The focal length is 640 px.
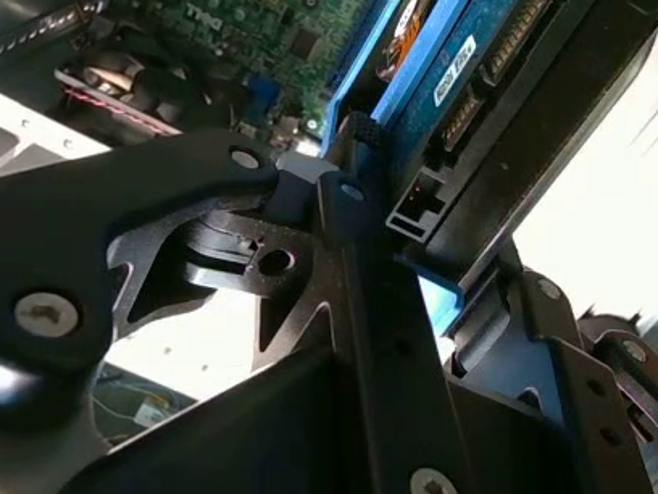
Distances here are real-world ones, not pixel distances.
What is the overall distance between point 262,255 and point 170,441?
0.051m

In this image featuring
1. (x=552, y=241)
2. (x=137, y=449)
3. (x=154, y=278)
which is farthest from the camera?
(x=552, y=241)

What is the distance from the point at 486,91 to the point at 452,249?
3.1cm

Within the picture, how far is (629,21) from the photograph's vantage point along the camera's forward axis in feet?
0.314

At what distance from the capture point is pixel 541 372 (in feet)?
0.330

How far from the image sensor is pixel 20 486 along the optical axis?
6.3cm

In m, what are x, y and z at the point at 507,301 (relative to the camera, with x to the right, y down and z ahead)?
(0.035, 0.011, 0.123)

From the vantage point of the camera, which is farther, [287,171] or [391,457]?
[287,171]

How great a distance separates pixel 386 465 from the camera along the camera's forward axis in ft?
0.220

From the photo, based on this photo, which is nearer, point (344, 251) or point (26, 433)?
point (26, 433)

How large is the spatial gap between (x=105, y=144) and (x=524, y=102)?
27.4 centimetres

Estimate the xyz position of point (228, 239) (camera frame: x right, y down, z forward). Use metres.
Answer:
(-0.017, -0.001, 0.111)

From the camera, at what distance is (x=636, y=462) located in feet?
0.277

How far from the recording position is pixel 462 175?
0.115 metres

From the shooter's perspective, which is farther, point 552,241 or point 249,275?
point 552,241

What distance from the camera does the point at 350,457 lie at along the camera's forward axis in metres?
0.071

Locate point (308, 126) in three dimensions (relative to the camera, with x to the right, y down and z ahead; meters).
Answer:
(-0.014, -0.090, 0.477)

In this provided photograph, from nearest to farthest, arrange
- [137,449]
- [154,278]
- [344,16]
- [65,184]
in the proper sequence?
[137,449] < [65,184] < [154,278] < [344,16]

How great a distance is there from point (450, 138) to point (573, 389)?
4.9 cm

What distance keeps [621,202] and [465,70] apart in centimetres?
44.0

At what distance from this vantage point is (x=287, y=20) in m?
0.433

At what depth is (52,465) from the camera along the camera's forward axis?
0.217 ft

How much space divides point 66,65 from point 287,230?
0.282 meters
